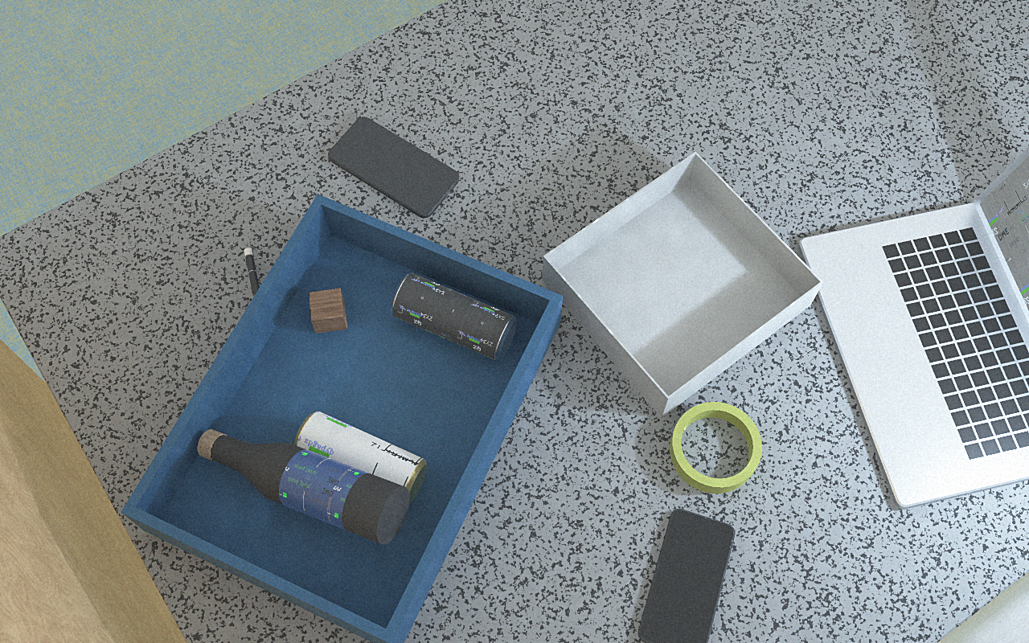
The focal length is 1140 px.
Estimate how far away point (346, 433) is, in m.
1.179
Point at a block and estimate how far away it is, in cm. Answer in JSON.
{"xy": [327, 310], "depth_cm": 125.3}
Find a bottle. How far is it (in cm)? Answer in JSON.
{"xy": [314, 485], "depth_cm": 111.5}
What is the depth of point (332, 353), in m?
1.271
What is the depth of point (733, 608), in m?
1.158
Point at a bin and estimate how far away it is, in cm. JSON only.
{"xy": [679, 282], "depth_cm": 130.6}
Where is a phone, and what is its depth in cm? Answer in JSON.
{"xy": [686, 579], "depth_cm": 116.2}
